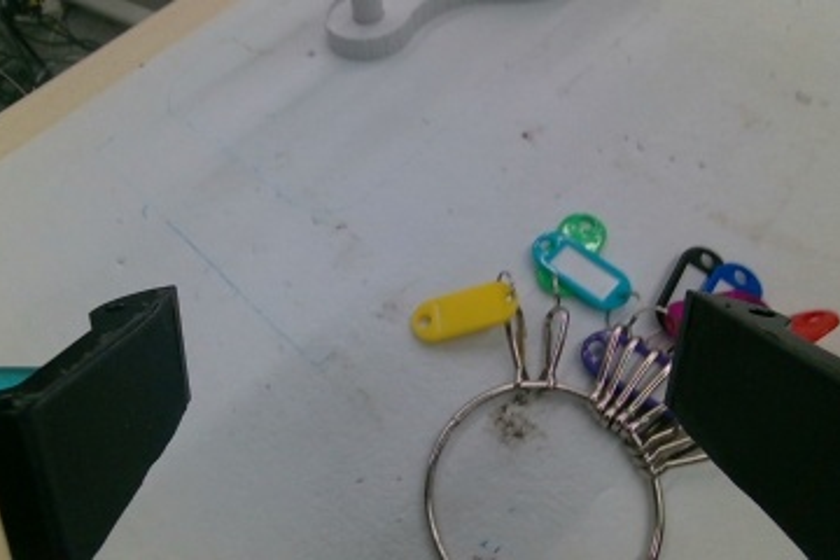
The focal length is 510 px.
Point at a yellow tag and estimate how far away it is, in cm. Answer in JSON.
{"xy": [465, 311], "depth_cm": 22.6}
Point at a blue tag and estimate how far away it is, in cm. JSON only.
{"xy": [582, 271], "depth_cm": 23.1}
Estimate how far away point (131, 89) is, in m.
0.34
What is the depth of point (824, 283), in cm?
22.1
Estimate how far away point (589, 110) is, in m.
0.29
